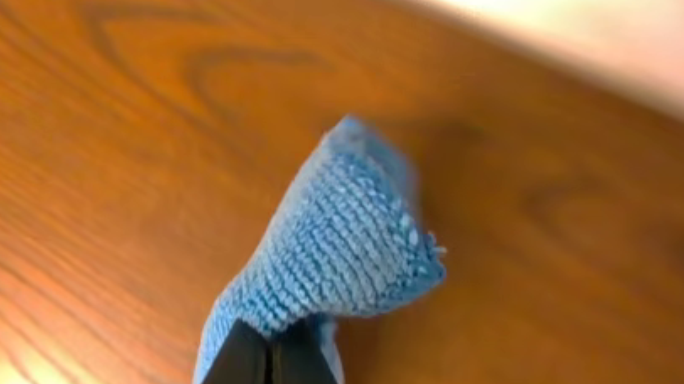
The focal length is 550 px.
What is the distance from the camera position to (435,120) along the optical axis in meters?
0.370

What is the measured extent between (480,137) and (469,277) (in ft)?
0.295

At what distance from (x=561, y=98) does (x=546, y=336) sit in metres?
0.150

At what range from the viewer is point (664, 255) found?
1.174 ft

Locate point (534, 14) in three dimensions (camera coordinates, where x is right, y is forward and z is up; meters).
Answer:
(0.127, 0.377, 0.119)

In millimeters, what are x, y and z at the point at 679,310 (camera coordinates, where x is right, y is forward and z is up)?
(194, 352, -68)

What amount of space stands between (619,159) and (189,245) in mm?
278

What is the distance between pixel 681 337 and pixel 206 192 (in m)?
0.295

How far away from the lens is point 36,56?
0.370m

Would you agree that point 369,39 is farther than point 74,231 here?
Yes

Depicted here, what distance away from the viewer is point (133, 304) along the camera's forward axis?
1.119 feet

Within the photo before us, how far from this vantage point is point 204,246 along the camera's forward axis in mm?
350

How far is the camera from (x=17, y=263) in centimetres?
34.3

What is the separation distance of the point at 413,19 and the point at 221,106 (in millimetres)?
147

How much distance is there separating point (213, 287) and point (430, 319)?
5.32 inches

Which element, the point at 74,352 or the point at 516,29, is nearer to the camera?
the point at 74,352

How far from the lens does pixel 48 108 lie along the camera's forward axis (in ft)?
1.193

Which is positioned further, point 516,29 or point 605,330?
point 516,29

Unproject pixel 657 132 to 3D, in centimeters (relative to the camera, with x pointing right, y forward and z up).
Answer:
(19.7, 37.3, 3.9)

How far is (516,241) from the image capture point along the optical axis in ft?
1.169

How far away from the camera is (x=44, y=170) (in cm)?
35.5
